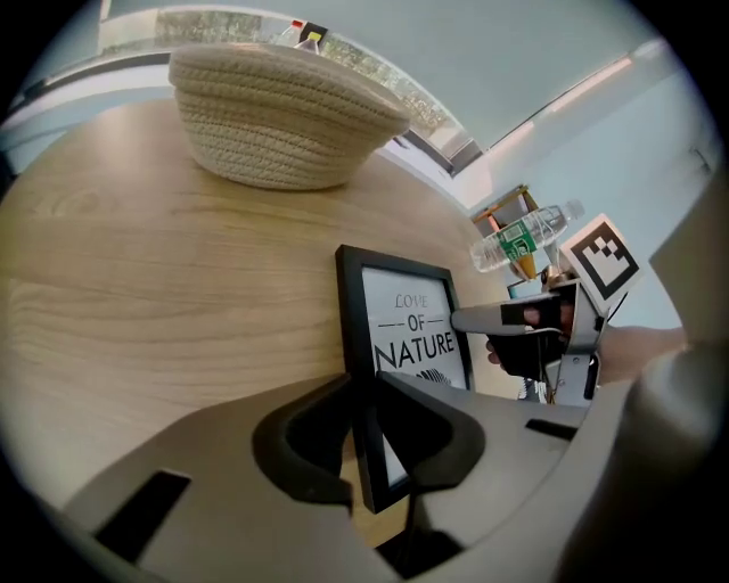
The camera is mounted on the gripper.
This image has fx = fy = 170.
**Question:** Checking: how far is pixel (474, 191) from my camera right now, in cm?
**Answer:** 81.2 cm

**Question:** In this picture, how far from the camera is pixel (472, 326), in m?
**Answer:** 0.157 m

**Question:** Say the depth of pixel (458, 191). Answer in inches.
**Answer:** 33.7 in

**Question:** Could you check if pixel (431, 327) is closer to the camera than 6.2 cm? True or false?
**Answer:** False

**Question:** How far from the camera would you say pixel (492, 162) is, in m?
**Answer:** 0.692 m

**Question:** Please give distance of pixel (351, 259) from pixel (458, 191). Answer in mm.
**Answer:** 1055 mm

